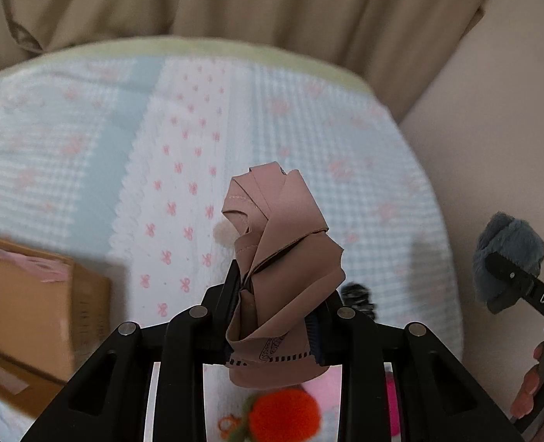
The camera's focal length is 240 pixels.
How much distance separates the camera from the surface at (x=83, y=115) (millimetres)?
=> 205 millimetres
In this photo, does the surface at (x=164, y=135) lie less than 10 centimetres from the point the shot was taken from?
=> no
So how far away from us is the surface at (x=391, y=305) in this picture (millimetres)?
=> 202 millimetres
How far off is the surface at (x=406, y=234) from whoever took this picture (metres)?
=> 0.246 metres
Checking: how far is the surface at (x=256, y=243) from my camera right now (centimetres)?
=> 10.5 centimetres
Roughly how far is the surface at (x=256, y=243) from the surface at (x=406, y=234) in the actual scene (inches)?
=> 8.5 inches
